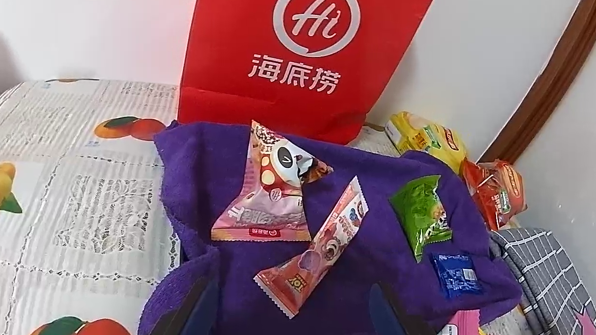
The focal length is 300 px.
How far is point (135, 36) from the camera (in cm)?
29.9
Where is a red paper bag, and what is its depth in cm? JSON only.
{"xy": [312, 19], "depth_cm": 23.6}
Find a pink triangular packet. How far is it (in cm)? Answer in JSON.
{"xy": [267, 192], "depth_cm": 21.2}
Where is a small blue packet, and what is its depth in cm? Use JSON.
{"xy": [457, 274], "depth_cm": 26.6}
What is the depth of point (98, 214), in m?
0.199
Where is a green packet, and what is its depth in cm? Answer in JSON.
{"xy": [426, 212], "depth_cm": 27.9}
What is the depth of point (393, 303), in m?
0.093
